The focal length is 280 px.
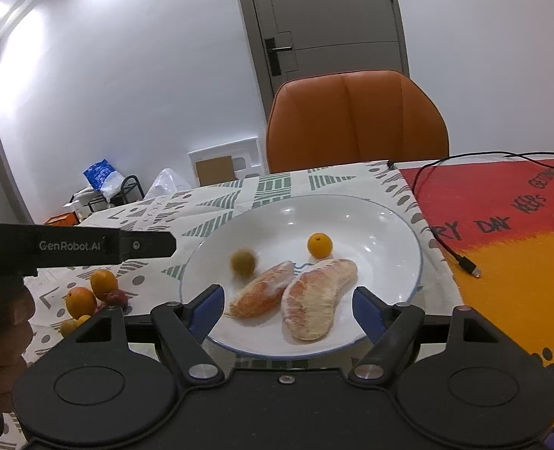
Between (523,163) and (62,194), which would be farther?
(62,194)

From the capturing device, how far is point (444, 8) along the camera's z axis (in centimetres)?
73.7

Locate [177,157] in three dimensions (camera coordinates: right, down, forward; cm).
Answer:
(-66.3, -44.4, 175.9)

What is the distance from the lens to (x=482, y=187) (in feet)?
1.10

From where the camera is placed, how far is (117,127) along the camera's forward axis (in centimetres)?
167.1

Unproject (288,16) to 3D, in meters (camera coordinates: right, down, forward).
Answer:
(0.051, -1.167, 1.261)

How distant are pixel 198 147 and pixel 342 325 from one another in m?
1.71

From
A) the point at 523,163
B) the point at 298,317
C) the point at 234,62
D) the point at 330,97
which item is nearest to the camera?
the point at 298,317

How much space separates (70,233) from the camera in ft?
0.33

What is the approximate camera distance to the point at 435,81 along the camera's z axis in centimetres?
108.1

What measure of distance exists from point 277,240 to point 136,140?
71.24 inches

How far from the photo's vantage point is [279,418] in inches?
1.72

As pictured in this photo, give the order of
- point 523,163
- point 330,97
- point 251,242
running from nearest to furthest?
1. point 251,242
2. point 523,163
3. point 330,97

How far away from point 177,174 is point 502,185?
1820mm

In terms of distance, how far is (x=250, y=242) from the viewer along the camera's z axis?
0.996 ft

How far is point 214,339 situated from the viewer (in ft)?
0.56

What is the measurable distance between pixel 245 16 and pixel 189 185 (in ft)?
3.74

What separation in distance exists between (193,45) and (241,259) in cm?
163.3

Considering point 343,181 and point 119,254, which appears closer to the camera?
point 119,254

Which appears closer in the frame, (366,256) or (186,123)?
(366,256)

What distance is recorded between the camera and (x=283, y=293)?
0.23m

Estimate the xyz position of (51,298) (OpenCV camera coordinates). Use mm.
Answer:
(-330, 107, 302)

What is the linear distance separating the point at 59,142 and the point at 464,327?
8.453ft
